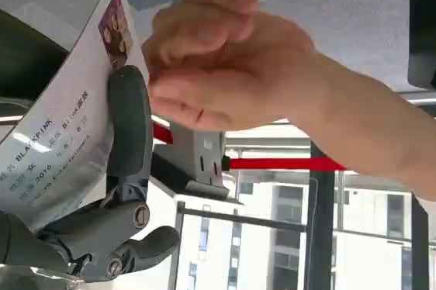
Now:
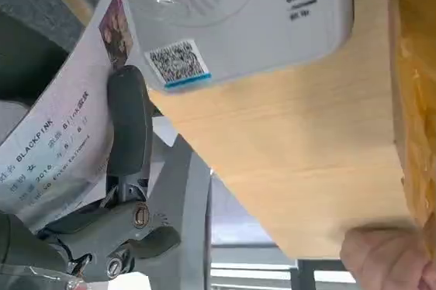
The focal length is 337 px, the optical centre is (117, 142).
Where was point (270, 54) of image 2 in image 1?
out of view
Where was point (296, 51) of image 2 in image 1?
out of view
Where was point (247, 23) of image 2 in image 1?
out of view
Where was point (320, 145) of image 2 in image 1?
out of view
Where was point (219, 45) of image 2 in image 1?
out of view
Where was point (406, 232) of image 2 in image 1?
out of view
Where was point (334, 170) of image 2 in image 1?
out of view
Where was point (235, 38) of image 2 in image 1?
out of view
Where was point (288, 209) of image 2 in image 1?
out of view
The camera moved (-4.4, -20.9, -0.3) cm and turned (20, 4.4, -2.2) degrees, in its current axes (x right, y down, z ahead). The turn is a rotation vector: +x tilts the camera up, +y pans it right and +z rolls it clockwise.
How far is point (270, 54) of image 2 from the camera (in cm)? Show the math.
Match in image 1: out of view, so can't triangulate
Estimated depth ≈ 13.8 cm
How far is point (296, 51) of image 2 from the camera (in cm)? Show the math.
Match in image 1: out of view, so can't triangulate
Estimated depth ≈ 13.5 cm
